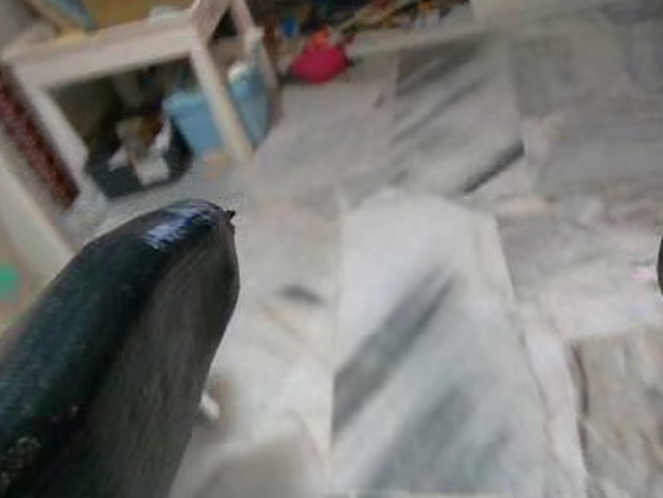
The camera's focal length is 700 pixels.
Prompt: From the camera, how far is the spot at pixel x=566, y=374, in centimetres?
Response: approximately 100.9 cm

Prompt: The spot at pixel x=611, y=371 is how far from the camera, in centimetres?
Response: approximately 99.2 cm

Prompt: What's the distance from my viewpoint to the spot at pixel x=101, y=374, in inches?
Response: approximately 2.6 in

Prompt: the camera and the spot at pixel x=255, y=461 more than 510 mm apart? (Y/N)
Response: Y

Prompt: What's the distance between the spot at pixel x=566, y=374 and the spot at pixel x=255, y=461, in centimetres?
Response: approximately 47.5 cm

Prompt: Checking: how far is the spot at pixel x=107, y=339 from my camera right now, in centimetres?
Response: approximately 6.8 cm

